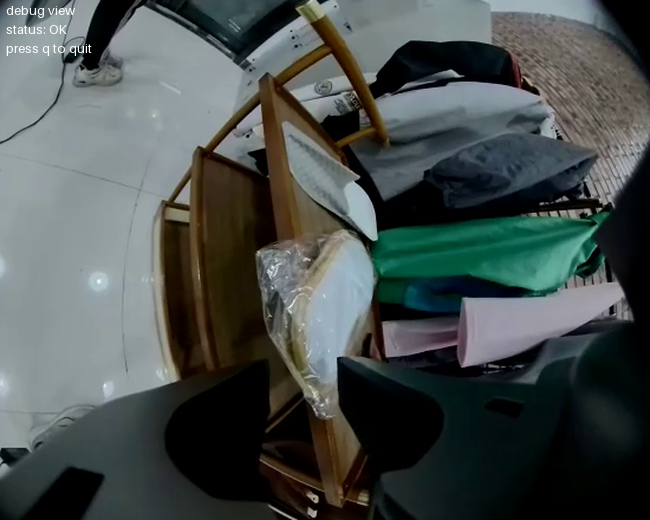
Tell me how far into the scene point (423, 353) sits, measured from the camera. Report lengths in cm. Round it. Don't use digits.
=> Forty centimetres
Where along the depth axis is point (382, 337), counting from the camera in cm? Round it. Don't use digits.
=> Thirty-eight centimetres
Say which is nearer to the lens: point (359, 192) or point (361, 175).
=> Point (359, 192)
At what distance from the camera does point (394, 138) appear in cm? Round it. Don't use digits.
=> Forty-two centimetres
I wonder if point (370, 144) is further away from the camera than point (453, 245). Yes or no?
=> Yes
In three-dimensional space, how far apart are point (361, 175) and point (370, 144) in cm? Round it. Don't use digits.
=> Ten centimetres
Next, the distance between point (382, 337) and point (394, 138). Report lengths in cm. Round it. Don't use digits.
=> Fifty-one centimetres
